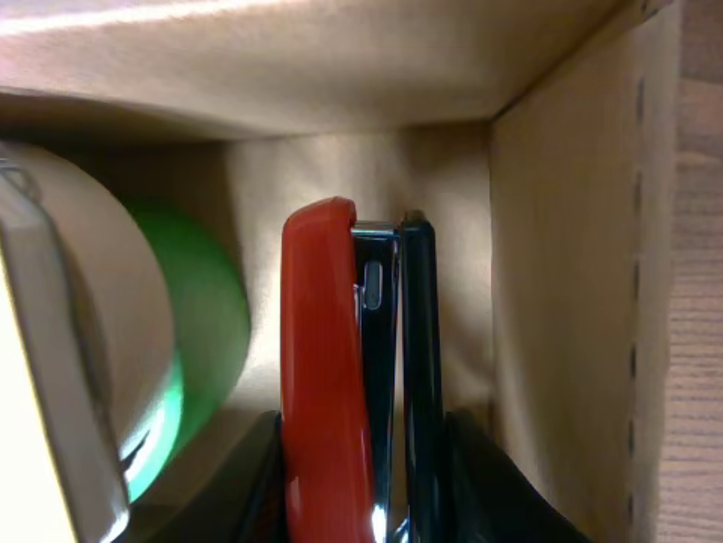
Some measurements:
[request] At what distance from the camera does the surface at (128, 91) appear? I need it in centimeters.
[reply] 9.0 cm
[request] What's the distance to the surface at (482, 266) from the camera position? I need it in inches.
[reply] 6.1 in
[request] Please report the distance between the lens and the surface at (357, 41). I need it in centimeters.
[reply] 7.1 cm
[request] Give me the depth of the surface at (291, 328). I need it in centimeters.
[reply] 7.7 cm
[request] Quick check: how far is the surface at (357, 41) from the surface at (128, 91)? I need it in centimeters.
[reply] 4.6 cm
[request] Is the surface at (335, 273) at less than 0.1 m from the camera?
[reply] yep
